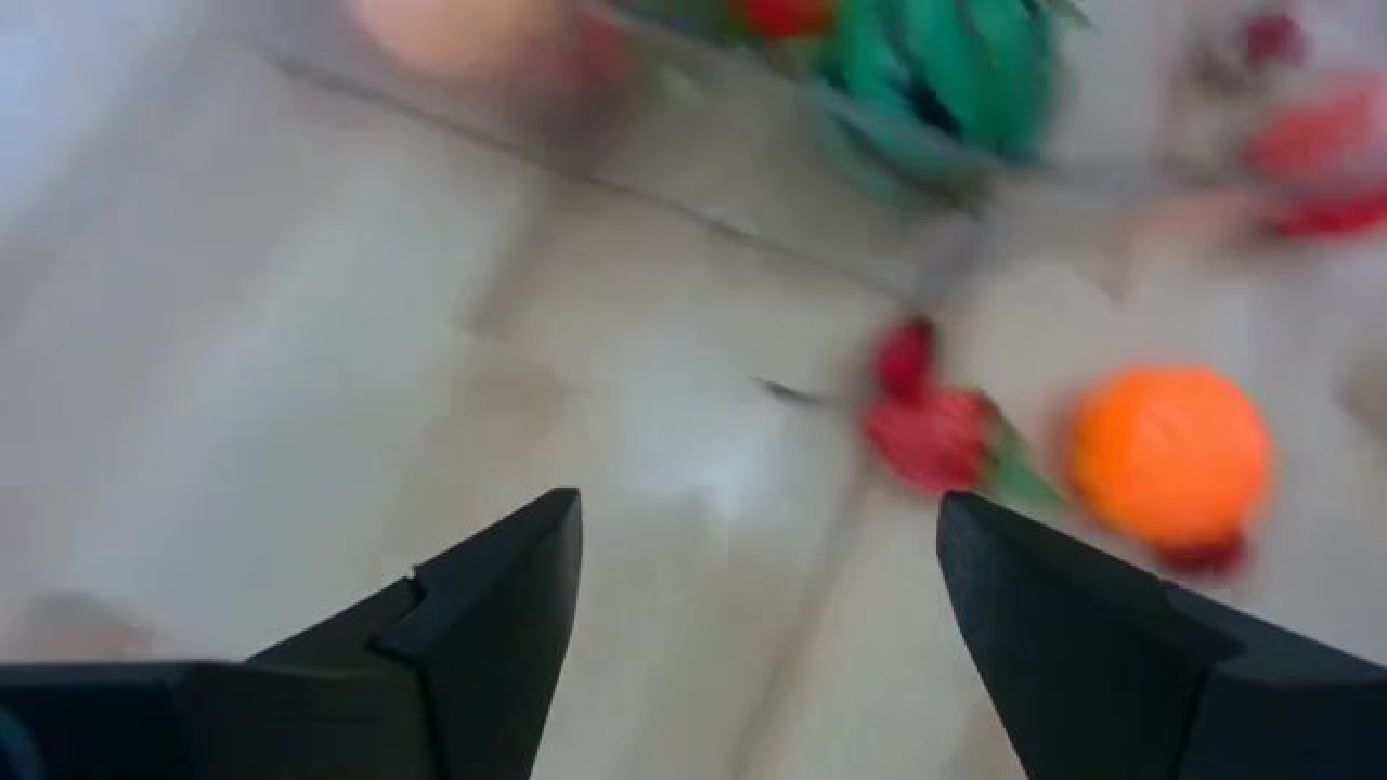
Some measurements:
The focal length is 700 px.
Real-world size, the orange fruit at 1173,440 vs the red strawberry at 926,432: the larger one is the orange fruit.
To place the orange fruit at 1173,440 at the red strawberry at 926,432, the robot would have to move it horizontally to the left in the image.
